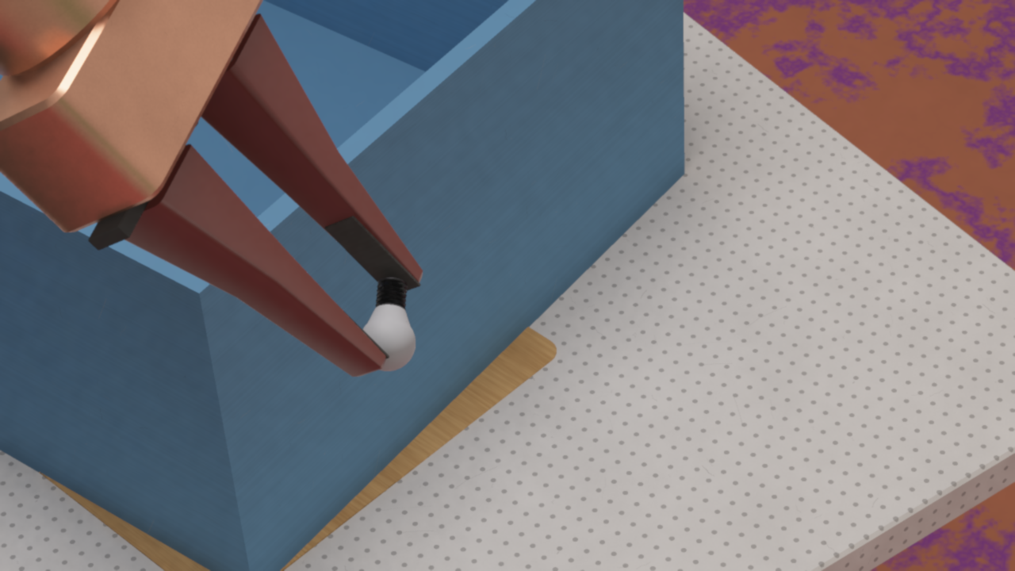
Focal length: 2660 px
### Estimate the camera's range to the bulb near column 392, row 323. In cm, please. Format: JSON
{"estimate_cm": 102}

### Depth to the spot at column 118, row 277, please. In cm, please. Format: JSON
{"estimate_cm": 127}

### From the bulb near column 392, row 323, how far is the spot at column 794, row 373 (cm)? Format: JSON
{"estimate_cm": 51}

